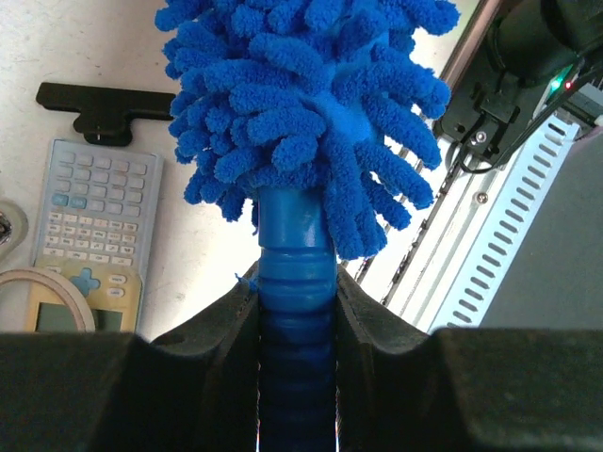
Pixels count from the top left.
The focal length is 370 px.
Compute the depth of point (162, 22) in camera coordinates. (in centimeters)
around 11.6 centimeters

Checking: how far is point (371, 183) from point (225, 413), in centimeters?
around 7.6 centimeters

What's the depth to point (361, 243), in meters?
around 0.109 meters

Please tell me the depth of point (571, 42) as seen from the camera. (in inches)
around 9.7 inches

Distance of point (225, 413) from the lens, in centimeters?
around 6.7 centimeters

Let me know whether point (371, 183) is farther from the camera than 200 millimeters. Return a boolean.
false

